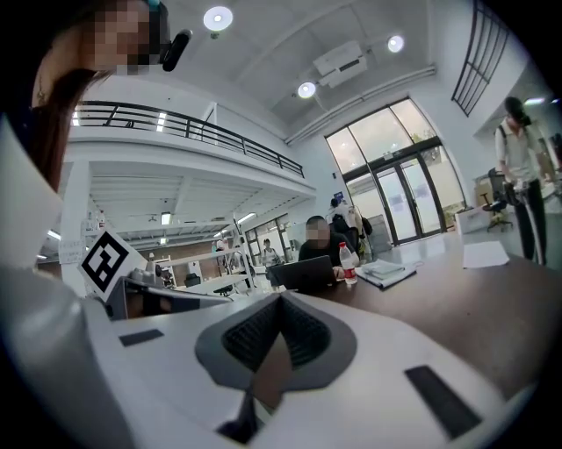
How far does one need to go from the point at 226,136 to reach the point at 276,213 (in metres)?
3.36

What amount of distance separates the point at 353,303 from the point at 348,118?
214.81 inches

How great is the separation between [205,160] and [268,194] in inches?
89.65

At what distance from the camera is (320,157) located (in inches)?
165.96

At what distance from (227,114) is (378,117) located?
15.315 ft

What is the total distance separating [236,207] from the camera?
4.19 metres

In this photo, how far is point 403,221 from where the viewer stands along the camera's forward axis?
3.04m

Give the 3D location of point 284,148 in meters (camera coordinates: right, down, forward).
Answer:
(0.092, -2.879, 4.401)

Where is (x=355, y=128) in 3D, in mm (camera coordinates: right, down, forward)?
(2486, -3404, 3580)

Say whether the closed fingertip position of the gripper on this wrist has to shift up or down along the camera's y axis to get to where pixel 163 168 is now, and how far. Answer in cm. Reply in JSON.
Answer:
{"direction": "up", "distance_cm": 85.5}

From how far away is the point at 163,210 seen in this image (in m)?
2.68

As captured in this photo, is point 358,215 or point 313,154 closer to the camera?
point 358,215

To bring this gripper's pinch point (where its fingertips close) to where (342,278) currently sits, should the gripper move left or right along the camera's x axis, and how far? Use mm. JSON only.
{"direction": "right", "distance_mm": 354}

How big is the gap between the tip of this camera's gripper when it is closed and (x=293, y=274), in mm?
598

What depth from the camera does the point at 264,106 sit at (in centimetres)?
353.8

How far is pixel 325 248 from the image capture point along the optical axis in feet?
3.55

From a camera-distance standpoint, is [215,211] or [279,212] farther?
[279,212]

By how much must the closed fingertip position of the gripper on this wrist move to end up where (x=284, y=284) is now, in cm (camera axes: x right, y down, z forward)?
(1.7, 27.7, 63.1)

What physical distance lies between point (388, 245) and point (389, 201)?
1.31 m

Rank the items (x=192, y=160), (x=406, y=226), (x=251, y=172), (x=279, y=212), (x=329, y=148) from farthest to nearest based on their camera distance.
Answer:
(x=279, y=212) → (x=329, y=148) → (x=406, y=226) → (x=251, y=172) → (x=192, y=160)

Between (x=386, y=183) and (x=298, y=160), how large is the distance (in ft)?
10.44

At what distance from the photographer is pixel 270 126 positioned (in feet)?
12.74

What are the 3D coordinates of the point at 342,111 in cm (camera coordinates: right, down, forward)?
(197.4, -385.4, 335.2)

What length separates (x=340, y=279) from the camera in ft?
2.26

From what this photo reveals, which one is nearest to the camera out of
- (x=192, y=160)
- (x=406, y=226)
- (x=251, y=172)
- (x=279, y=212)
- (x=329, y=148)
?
(x=192, y=160)

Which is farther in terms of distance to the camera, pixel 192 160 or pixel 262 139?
pixel 262 139

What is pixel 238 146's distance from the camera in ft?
8.87
